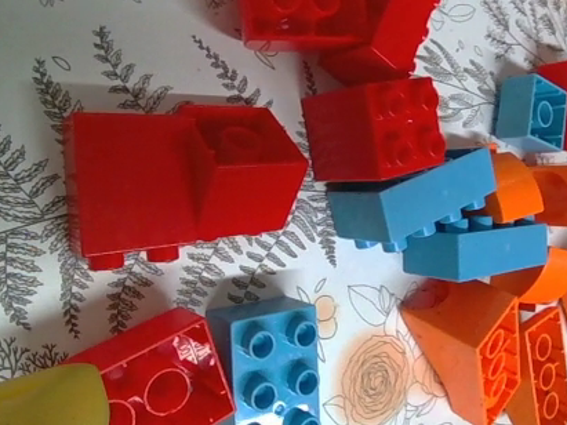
- Suppose the photo is turned upside down. Does the light blue brick at (473, 249) end up nearer the bottom than the red plastic brick at (373, 131)?
- No.
- If the red plastic brick at (373, 131) and the light blue brick at (473, 249) were packed into a tray keeping their left-to-right order from the photo, which end would the light blue brick at (473, 249) go in, right or left?
- Right.
- Which direction word would guide someone correctly about where the light blue brick at (473, 249) is relative to the red plastic brick at (373, 131), right or left?
- Right.
